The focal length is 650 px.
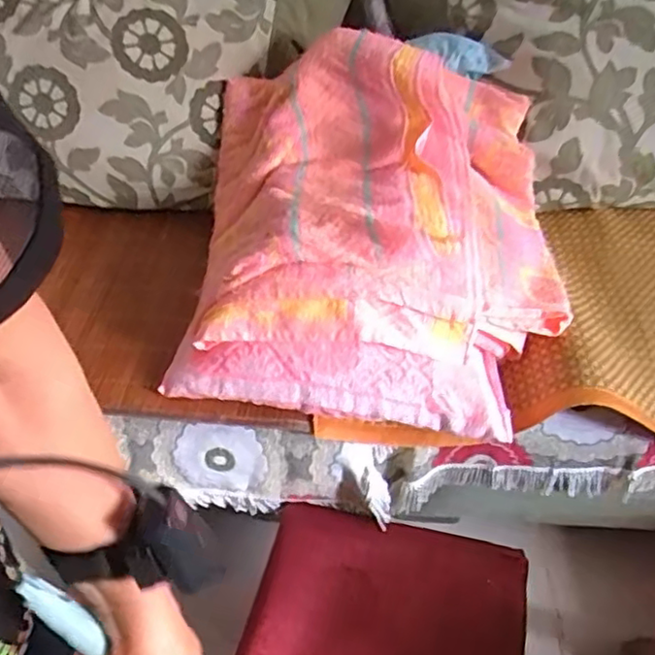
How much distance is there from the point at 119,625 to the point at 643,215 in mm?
1001

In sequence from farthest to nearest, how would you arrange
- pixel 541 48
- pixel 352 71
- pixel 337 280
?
1. pixel 541 48
2. pixel 352 71
3. pixel 337 280

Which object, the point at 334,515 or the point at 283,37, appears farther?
the point at 283,37

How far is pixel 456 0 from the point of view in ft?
3.264

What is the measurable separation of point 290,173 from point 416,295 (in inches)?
11.03

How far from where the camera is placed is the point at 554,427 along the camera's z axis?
2.720 feet

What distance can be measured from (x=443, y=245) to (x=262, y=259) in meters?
0.218

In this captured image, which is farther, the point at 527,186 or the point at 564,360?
the point at 527,186

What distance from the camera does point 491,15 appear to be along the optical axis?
3.145ft

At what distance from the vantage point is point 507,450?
2.757 ft

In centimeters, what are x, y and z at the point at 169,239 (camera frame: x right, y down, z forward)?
(-25.9, -14.4, 105.2)

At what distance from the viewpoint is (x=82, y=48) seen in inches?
38.36

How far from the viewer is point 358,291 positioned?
754 mm

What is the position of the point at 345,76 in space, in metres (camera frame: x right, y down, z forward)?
(0.025, -0.344, 0.887)

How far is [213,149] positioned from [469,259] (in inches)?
18.44

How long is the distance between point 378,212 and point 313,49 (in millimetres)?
275

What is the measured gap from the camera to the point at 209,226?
1047 millimetres

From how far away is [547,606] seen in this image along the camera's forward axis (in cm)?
110.0

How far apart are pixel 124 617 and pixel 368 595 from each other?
47.2 centimetres

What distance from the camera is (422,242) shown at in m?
0.767

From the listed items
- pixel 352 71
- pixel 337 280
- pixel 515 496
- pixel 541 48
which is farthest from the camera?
pixel 515 496

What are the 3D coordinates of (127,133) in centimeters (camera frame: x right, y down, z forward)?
(-30.8, -29.9, 99.2)
